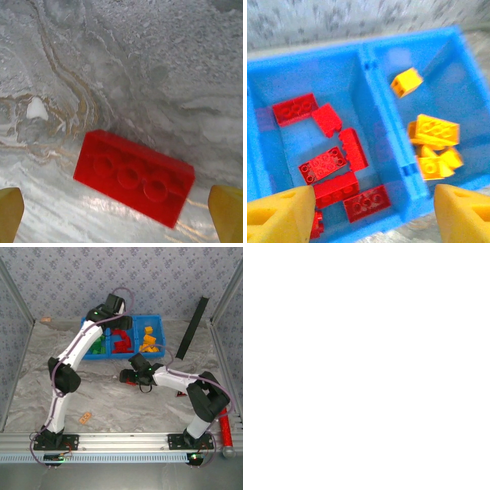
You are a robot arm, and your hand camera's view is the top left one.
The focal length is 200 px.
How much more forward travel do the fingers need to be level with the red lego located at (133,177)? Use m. 0.018 m.
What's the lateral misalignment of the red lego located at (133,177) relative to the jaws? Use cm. Right 1.0 cm.
